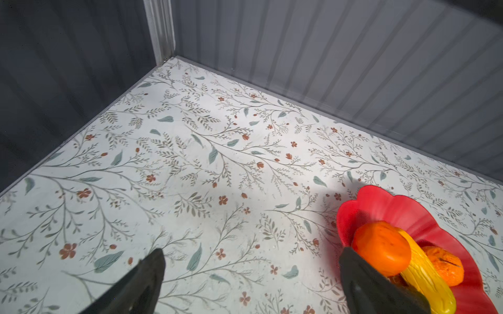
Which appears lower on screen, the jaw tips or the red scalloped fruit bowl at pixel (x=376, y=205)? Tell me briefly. The jaw tips are lower in the frame.
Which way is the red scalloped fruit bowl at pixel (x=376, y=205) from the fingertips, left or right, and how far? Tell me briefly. For the red scalloped fruit bowl: 0.239 m right.
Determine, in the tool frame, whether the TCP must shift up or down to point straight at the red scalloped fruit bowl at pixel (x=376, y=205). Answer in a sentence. In the gripper frame, the vertical direction toward the red scalloped fruit bowl at pixel (x=376, y=205) is down.
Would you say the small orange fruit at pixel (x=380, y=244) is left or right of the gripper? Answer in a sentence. For the small orange fruit at pixel (x=380, y=244), it's right.
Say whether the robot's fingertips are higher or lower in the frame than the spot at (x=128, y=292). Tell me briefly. The robot's fingertips are higher in the frame.
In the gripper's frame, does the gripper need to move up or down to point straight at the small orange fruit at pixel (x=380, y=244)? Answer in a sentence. In the tool frame, pointing straight at the small orange fruit at pixel (x=380, y=244) requires the gripper to move down.
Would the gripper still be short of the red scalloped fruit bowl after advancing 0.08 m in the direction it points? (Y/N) Y.
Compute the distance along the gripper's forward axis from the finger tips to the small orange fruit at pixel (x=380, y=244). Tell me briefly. Roughly 0.112 m.
